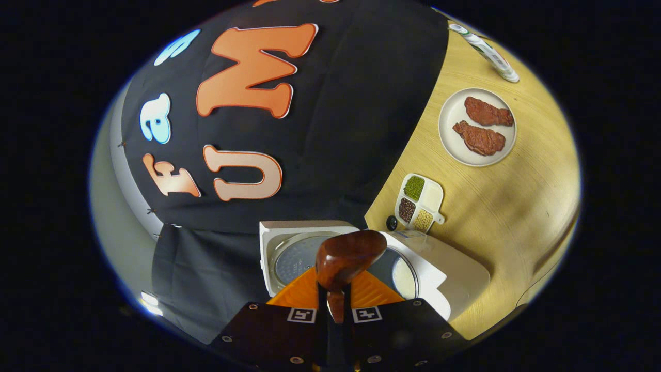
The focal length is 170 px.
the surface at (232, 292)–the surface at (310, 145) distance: 103.6 cm
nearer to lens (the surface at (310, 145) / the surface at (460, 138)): The surface at (460, 138)
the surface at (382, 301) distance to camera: 7.7 cm
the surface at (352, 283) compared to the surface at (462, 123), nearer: The surface at (352, 283)
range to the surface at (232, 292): 66.6 cm
